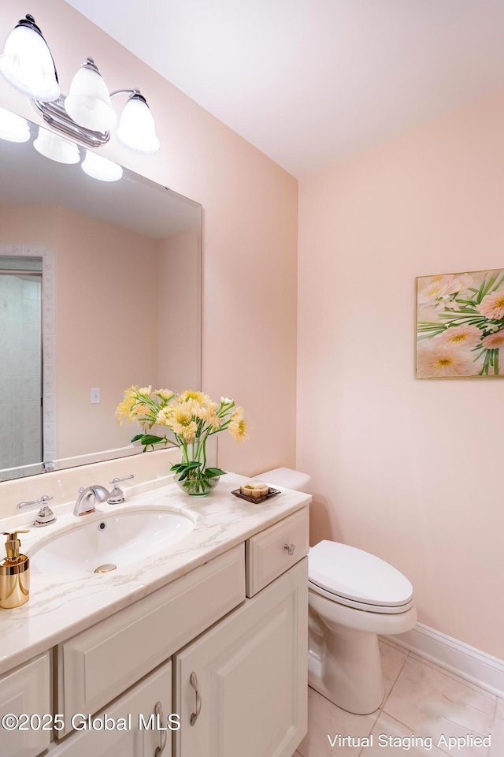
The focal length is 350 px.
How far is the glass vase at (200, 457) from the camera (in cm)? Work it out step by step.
Edge pixels: (197, 440), (197, 496)
Physical span ~ 18.6 cm
Apparent span = 496 - 440 = 56 px
Distance from the camera = focal length * physical span / apparent span = 350 * 18.6 / 56 = 116.3 cm
